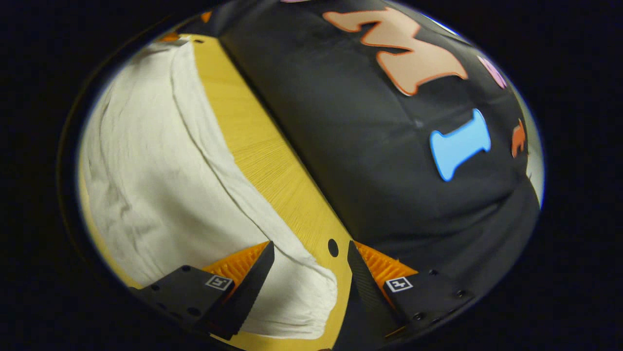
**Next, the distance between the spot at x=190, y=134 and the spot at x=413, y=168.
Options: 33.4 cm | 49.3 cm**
49.3 cm

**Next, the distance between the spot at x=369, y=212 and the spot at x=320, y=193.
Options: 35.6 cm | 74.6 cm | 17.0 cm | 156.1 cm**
17.0 cm

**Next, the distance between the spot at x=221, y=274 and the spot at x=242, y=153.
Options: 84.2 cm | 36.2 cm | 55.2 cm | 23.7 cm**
23.7 cm

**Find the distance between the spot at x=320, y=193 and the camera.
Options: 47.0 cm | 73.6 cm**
47.0 cm

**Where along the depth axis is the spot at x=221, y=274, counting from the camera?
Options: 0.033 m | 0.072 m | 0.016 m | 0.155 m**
0.072 m

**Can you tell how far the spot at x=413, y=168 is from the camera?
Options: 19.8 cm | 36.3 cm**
36.3 cm

